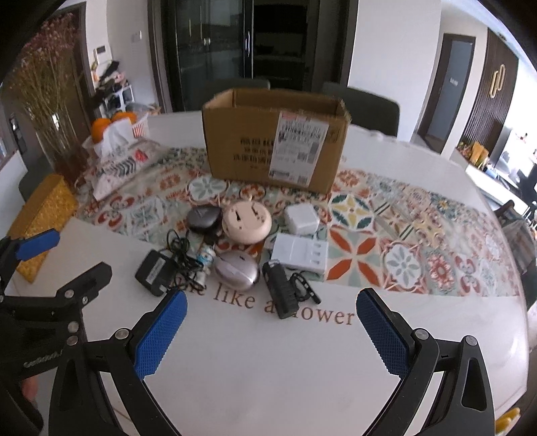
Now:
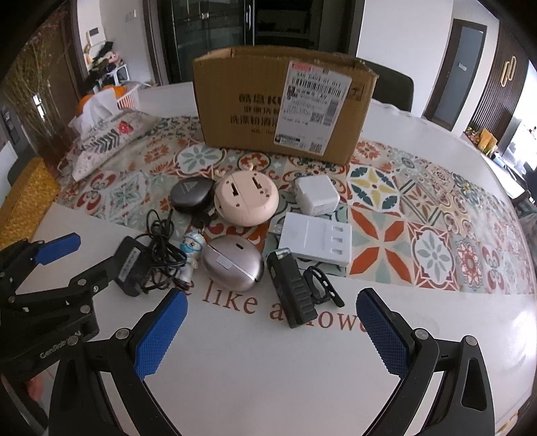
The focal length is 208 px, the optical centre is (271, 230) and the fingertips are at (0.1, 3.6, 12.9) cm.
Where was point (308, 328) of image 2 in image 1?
[293, 319]
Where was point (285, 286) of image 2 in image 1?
[276, 288]
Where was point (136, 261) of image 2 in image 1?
[161, 268]
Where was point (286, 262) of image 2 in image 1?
[276, 269]
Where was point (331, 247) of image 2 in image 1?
[310, 259]
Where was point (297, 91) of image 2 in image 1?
[286, 136]
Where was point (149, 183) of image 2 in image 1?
[166, 207]
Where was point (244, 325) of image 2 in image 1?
[245, 317]
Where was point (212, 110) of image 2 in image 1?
[219, 149]
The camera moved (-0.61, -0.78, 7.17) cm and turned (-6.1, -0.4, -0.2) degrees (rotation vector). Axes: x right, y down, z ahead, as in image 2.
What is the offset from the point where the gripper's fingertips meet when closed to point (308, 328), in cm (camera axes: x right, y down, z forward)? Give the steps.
Same point in image 1: (293, 319)
Lens distortion: small
Without the rotation = (293, 319) rotated by (6.1, 0.4, 0.2) degrees = (293, 294)
Disparity in y = 294 − 328 = -34 px
Pixels from centre = 294 − 230 = 64 px
Depth = (focal length × move down − pixels from centre × move ahead) / disparity = (208 × (-0.78) − 64 × 7.17) / (-34) = (-162.24 − 458.88) / (-34) = -621.12 / (-34) = 18.3 cm
Right of the camera ≈ 3.6 cm
Down from the camera ≈ 9.5 cm
From the fingertips = (right, down, depth) − fingertips = (3.6, 9.5, 18.3) − (0.1, 3.6, 12.9) = (3.5, 5.9, 5.4) cm
Between the fingers? no
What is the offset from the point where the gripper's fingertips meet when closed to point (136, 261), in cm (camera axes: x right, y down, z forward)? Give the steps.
Same point in image 1: (161, 268)
Lens distortion: too large to triangulate
Depth by eye ≈ 17.4 cm
Right of the camera ≈ -13.6 cm
Down from the camera ≈ 3.1 cm
From the fingertips = (right, down, depth) − fingertips = (-13.6, 3.1, 17.4) − (0.1, 3.6, 12.9) = (-13.7, -0.5, 4.5) cm
Between the fingers? no
